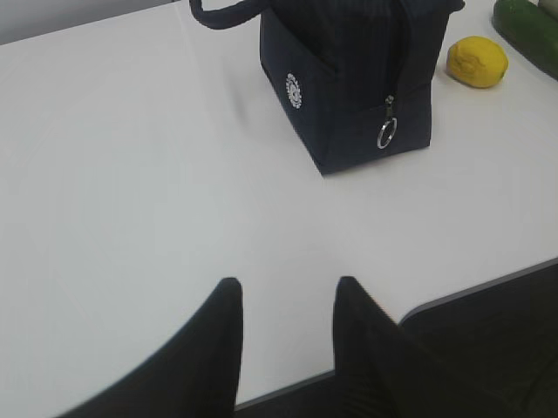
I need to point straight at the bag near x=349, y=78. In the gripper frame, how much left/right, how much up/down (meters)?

right 0.055, up 0.034

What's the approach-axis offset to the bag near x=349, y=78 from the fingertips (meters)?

0.271

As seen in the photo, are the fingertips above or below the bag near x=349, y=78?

below

